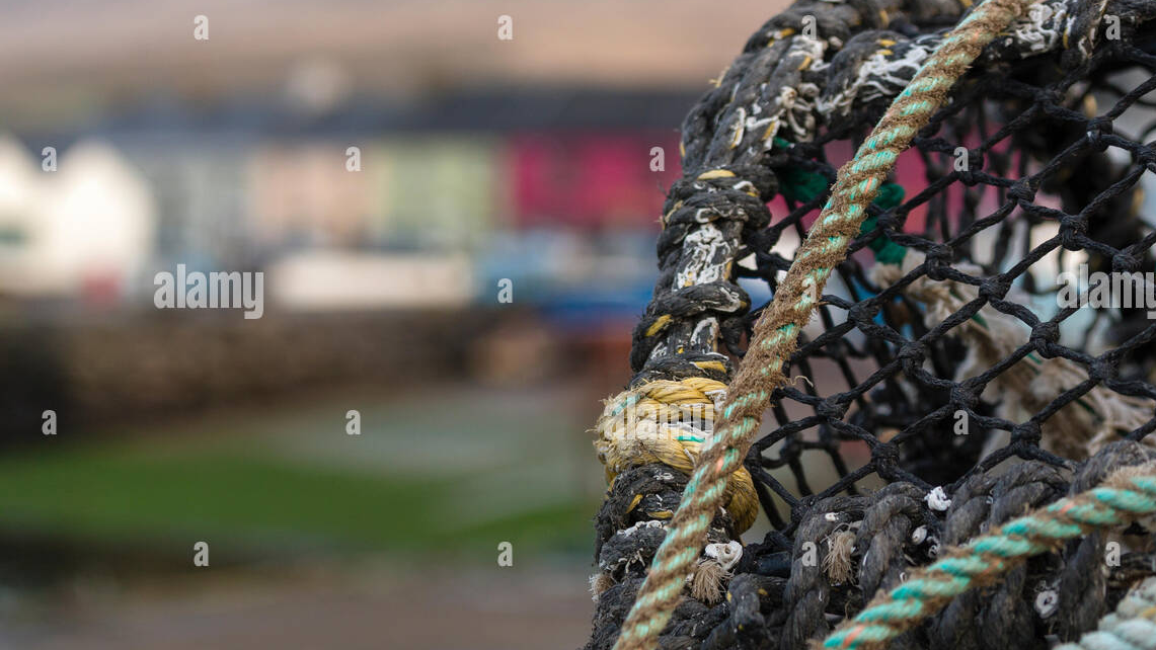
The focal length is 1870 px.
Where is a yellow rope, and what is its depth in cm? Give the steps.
Location: (670, 434)
Edges: (609, 398), (758, 497)
Apparent span = sqrt((758 - 609)**2 + (497 - 398)**2) = 179 px
Physical span ~ 5.0 cm
Distance = focal length * physical span / apparent span = 1870 * 5.0 / 179 = 52.2 cm
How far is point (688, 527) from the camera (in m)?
0.46
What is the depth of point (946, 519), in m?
0.47
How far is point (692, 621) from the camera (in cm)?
49.7
